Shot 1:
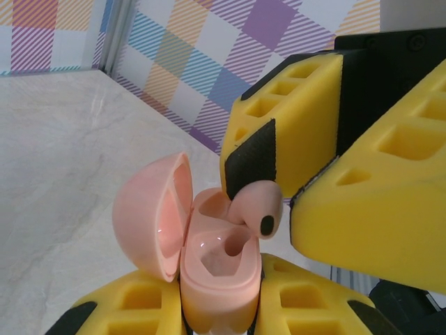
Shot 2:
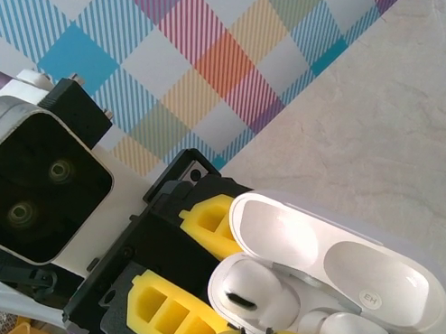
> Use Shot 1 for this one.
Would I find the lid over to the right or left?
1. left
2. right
1
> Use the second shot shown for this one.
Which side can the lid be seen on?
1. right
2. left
1
